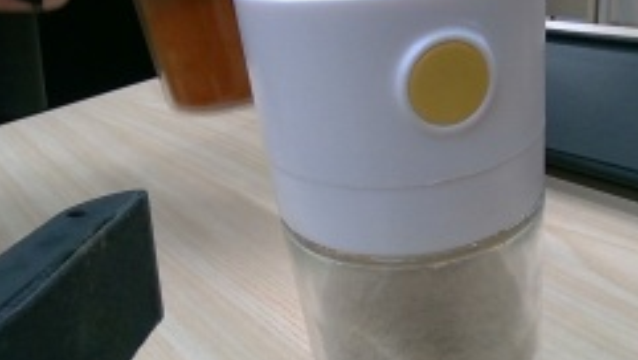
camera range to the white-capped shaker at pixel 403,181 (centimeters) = 9.4
